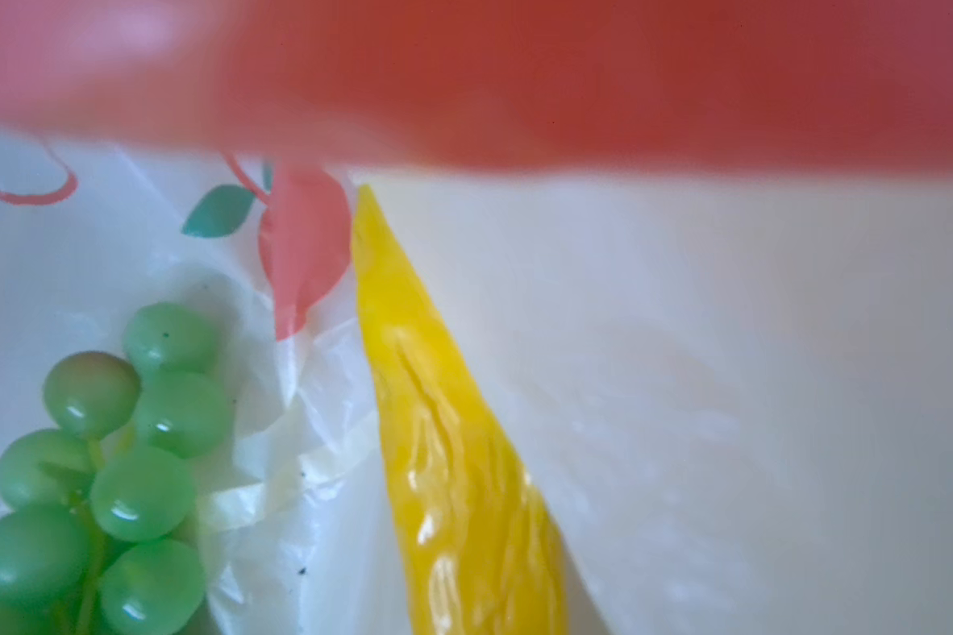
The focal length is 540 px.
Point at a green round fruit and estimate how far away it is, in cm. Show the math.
Position in the image: (91, 388)
Opposite edges: (47, 376), (131, 410)
Size in the image = √((131 − 47)² + (410 − 376)²) = 91 px
Actual size ≈ 2.0 cm
Distance = focal length × actual size / size in the image = 540 × 2.0 / 91 = 11.9 cm
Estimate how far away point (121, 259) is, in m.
0.147
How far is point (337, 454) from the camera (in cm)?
13.0
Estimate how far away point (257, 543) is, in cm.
12.8
